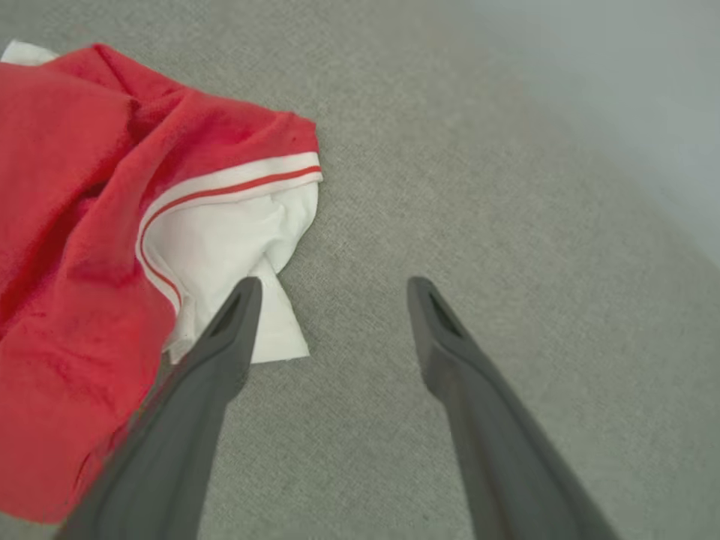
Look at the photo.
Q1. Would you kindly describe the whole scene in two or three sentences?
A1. A crumpled red cloth with white parts and a red-striped white edge lies on the left side of a plain grey surface. Two dark gripper fingers extend upward from the bottom of the view, and the one on the left overlaps part of the cloth. The right side of the surface is empty, and a paler, blurry area fills the top right corner.

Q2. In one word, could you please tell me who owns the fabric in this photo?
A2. Unknown

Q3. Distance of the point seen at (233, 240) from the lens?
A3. 181 mm or so.

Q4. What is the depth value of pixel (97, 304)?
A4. It's roughly 132 mm from the lens.

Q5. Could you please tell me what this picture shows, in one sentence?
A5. The picture shows a crumpled red and white piece of fabric lying on a grey surface, with two dark gripper fingers reaching in from the bottom edge.

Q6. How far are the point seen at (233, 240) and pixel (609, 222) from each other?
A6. About 263 mm apart.

